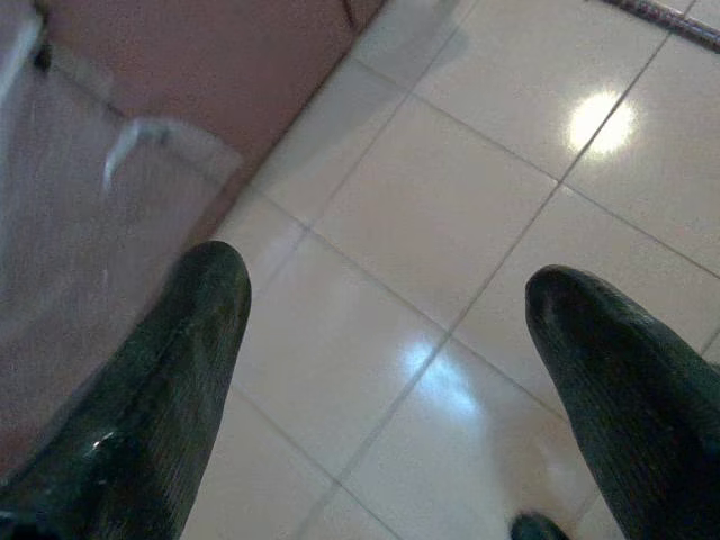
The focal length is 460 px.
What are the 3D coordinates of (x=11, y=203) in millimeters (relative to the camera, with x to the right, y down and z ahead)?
(-361, -67, 462)

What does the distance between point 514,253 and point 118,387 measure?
0.692m

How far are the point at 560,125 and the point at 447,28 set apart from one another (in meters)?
0.263

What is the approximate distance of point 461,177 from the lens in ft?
2.413

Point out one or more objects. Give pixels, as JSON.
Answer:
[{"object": "cabinet", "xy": [191, 68]}]

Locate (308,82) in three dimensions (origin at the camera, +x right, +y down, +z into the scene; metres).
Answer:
(-0.101, -0.338, 0.826)

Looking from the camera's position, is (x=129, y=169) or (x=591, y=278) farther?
(x=129, y=169)

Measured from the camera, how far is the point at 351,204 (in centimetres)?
78.1

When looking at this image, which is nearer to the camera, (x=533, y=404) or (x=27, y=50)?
(x=27, y=50)

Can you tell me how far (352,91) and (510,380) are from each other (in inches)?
21.85

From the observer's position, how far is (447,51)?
2.553 ft

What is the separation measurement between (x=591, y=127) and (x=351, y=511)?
2.297 feet

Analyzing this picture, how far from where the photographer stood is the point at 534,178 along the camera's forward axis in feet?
2.315

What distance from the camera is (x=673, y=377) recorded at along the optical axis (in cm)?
6.3

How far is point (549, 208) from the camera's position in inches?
27.35

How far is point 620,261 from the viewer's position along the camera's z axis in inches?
25.98

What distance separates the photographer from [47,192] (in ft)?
1.606
